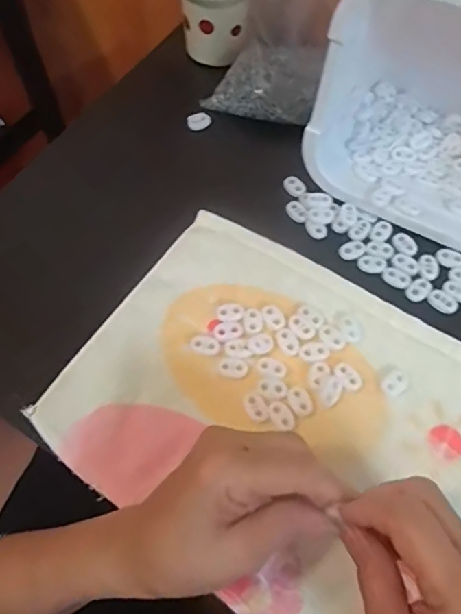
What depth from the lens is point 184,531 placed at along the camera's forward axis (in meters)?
0.279

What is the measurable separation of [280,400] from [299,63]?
0.322m

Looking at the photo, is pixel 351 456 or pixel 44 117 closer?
pixel 351 456

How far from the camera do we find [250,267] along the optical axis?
0.446m

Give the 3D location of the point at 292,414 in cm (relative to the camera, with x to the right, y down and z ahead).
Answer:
(4.3, 7.5, 38.9)

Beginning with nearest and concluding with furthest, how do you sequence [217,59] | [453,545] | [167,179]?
1. [453,545]
2. [217,59]
3. [167,179]

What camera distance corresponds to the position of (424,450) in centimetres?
38.1

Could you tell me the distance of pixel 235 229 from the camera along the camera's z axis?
464 millimetres

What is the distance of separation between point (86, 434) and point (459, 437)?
0.258m

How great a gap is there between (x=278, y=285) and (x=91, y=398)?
0.555ft

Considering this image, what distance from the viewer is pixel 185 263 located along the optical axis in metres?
0.448

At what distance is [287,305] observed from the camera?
43.7 cm

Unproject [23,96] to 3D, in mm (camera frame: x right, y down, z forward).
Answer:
(-407, -415, 1025)

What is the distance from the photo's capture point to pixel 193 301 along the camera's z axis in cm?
43.4

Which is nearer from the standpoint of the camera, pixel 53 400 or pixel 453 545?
pixel 453 545

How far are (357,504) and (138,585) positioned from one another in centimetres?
12.2

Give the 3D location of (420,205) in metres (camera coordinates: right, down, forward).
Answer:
(0.165, -0.088, 0.467)

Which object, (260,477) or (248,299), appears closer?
(260,477)

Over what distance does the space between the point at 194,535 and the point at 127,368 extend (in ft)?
0.532

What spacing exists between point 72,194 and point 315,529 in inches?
19.64

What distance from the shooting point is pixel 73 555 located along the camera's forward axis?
32.3 centimetres

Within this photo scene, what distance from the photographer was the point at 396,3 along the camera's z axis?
0.441 m

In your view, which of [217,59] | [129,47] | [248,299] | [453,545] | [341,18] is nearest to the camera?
[453,545]
